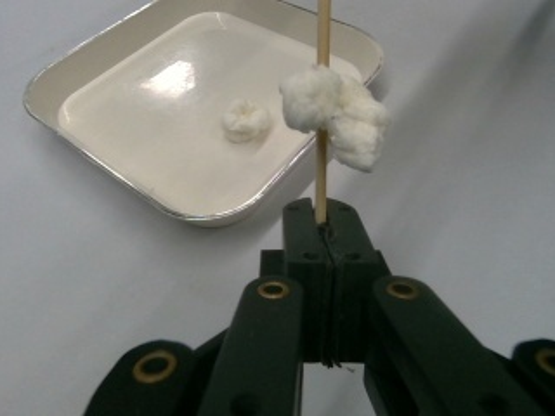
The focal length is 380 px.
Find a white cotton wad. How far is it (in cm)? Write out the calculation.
Pixel: (245, 118)
Opposite edges: (222, 120), (271, 120)
Apparent size = 271 − 222 = 49 px
Physical size ≈ 2.4 cm
Depth = focal length × physical size / apparent size = 380 × 2.4 / 49 = 18.6 cm
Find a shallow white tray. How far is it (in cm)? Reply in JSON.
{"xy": [132, 97], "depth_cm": 21.3}
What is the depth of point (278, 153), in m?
0.185
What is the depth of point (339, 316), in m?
0.078
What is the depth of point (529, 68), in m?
0.216
